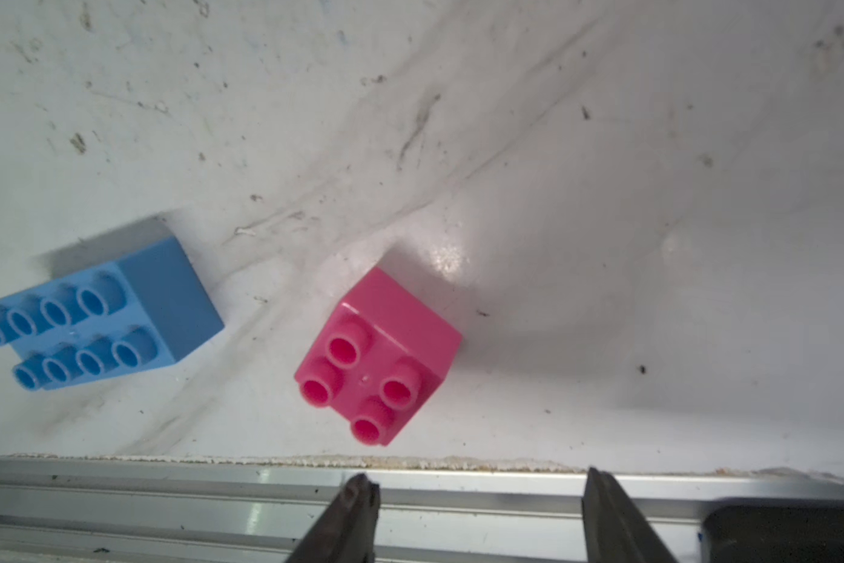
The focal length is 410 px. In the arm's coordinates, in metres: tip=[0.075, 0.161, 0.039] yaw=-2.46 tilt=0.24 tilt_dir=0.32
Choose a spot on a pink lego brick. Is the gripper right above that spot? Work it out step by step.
Pink lego brick: at (379, 359)
Where the gripper would land: (508, 404)
Error right in the picture ≈ -0.030 m
Error up in the picture ≈ 0.024 m
Picture right, in the arm's axes = (cos(yaw), sin(yaw)) = (cos(-2.46), sin(-2.46)) = (-0.777, -0.630)
Picture up, in the arm's axes = (-sin(yaw), cos(yaw)) = (0.630, -0.777)
Move = error right × picture right + error up × picture up = -0.030 × (-0.777, -0.630) + 0.024 × (0.630, -0.777) = (0.038, 0.000) m
Target = tip + move = (0.075, 0.161) + (0.038, 0.000) = (0.113, 0.161) m
Distance to move = √(0.038² + 0.000²) = 0.038 m
Lined up (within 0.02 m)? 0.038 ≥ 0.02, so no
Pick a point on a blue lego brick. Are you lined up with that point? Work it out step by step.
Blue lego brick: at (125, 316)
Where the gripper would land: (508, 404)
Error right in the picture ≈ -0.108 m
Error up in the picture ≈ 0.026 m
Picture right, in the arm's axes = (cos(yaw), sin(yaw)) = (cos(-2.46), sin(-2.46)) = (-0.777, -0.630)
Picture up, in the arm's axes = (-sin(yaw), cos(yaw)) = (0.630, -0.777)
Move = error right × picture right + error up × picture up = -0.108 × (-0.777, -0.630) + 0.026 × (0.630, -0.777) = (0.100, 0.048) m
Target = tip + move = (0.075, 0.161) + (0.100, 0.048) = (0.175, 0.209) m
Distance to move = √(0.100² + 0.048²) = 0.111 m
Lined up (within 0.02 m)? 0.111 ≥ 0.02, so no
